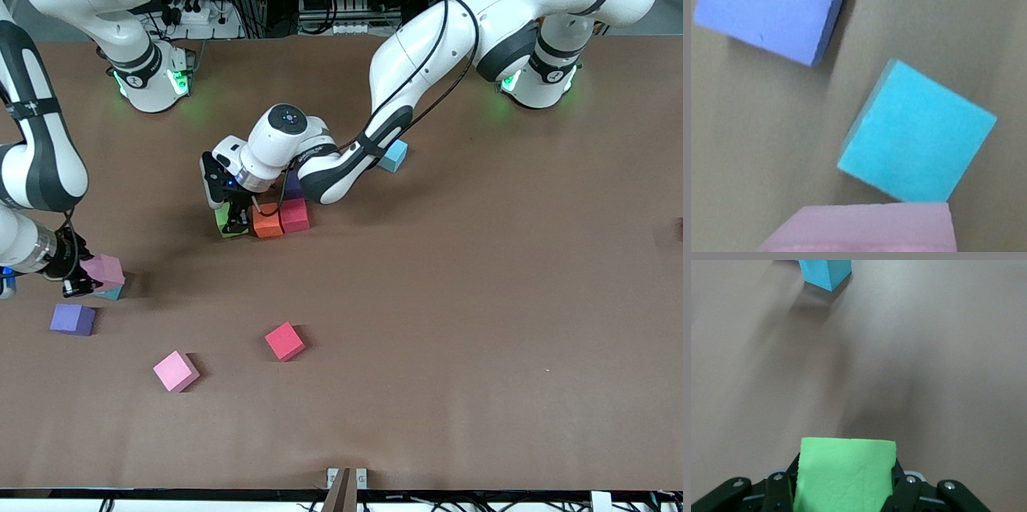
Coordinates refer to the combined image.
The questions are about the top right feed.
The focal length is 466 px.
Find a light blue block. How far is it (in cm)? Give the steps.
Pixel: (919, 134)
Edges: (861, 110), (966, 169)
Span in the image = √((966 − 861)² + (169 − 110)²) = 120 px
Actual span ≈ 6.1 cm
Distance from the camera = focal length × actual span / span in the image = 466 × 6.1 / 120 = 23.7 cm
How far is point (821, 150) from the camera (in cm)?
28.9
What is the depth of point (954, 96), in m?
0.230
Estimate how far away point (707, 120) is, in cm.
28.1
